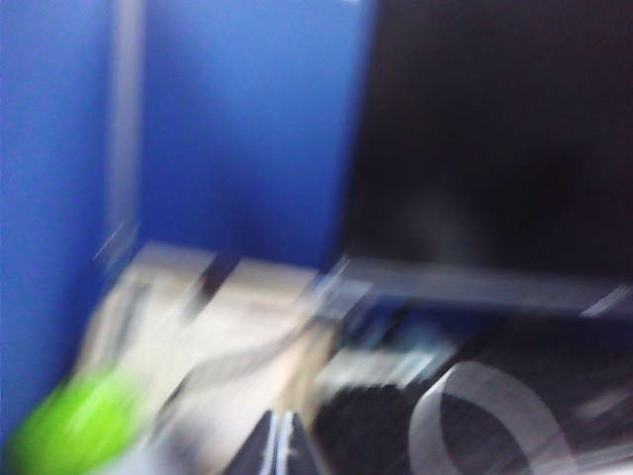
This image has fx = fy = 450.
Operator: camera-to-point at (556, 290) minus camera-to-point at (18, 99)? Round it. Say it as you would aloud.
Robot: twenty centimetres
